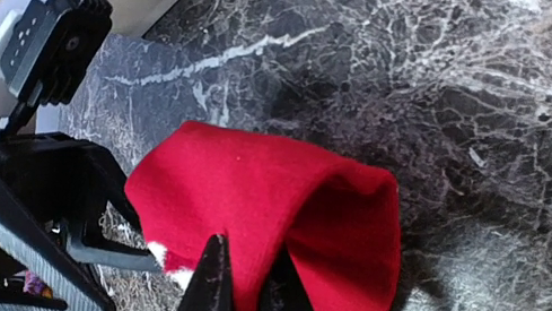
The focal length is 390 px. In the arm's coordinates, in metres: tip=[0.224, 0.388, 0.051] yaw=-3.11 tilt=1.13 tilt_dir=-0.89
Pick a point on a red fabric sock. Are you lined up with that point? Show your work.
Red fabric sock: pixel (265, 191)
Spot straight below the gripper: (330, 228)
Gap right in the picture ≈ 0.009 m (measured in the arm's xy plane; from this camera angle, the point appears left of the landing spot)
Gap up in the picture ≈ 0.011 m
Picture right, in the arm's axes = (cos(yaw), sin(yaw)) = (cos(-3.11), sin(-3.11)) = (-1.000, -0.032)
Picture up, in the arm's axes = (-sin(yaw), cos(yaw)) = (0.032, -1.000)
Move = gap right × picture right + gap up × picture up = 0.009 × (-1.000, -0.032) + 0.011 × (0.032, -1.000) = (-0.009, -0.011) m
Target = tip + move = (0.224, 0.388) + (-0.009, -0.011) = (0.215, 0.377) m
Length of the move = √((-0.009)² + (-0.011)²) = 0.014 m
Lined up (within 0.02 m)? 0.014 < 0.02, so yes
